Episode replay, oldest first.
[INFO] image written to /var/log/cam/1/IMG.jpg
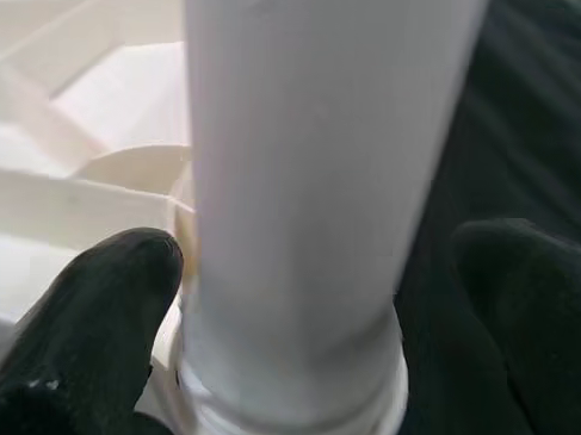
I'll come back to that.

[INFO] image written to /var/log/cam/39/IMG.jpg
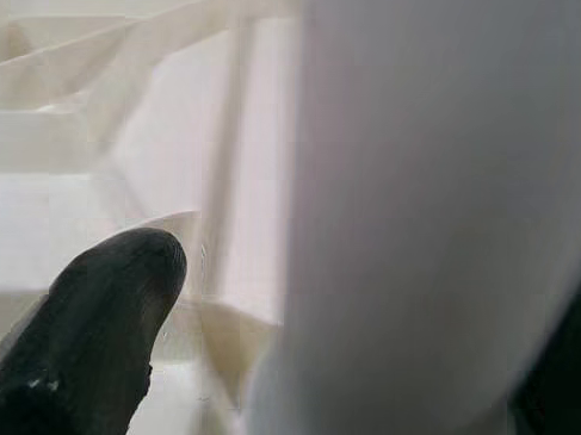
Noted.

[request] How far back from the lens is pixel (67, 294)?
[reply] Approx. 6.6 cm.
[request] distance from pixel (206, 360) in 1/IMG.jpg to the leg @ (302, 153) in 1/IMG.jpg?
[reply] Approx. 5.0 cm.
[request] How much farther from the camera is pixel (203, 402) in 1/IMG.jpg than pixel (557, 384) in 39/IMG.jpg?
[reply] 2.8 cm.
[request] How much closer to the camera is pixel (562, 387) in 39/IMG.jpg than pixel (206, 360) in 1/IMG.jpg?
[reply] 2.7 cm.
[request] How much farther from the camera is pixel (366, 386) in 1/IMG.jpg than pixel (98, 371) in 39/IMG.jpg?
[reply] 3.3 cm.
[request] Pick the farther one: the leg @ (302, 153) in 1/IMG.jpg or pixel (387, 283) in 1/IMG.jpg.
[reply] Pixel (387, 283) in 1/IMG.jpg.
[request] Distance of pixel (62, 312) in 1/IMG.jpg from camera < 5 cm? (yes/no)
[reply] No.
